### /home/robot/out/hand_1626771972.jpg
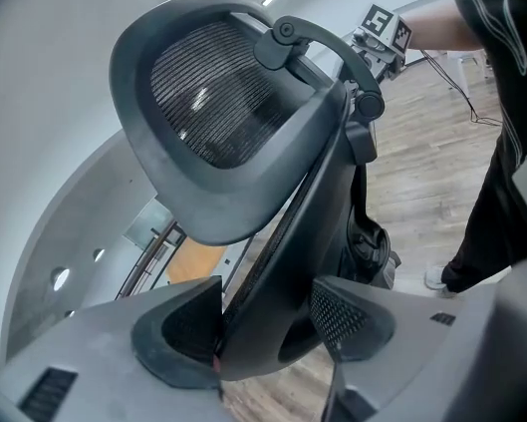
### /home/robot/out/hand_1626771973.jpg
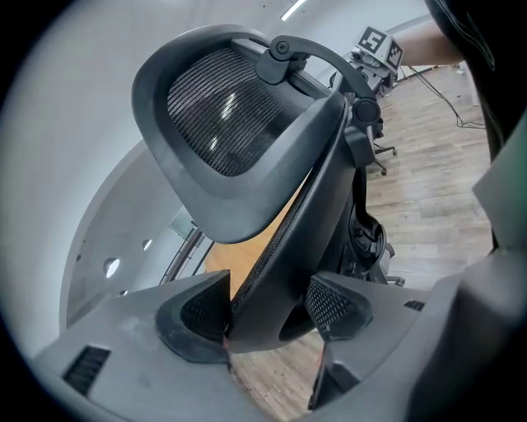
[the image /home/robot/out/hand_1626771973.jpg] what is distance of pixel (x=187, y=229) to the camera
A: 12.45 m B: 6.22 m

B

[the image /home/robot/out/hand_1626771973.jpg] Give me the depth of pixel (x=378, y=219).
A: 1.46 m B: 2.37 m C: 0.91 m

C

